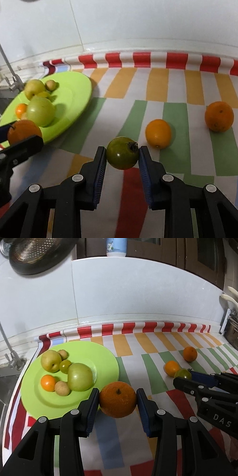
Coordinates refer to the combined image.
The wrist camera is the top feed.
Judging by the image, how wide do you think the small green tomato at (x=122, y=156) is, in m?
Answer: 0.026m
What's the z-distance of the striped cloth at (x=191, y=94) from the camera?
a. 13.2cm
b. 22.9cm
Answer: b.
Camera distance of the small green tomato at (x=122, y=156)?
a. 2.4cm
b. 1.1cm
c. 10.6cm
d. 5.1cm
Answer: c.
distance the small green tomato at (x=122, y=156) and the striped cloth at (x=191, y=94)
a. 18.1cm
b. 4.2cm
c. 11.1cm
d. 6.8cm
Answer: a.
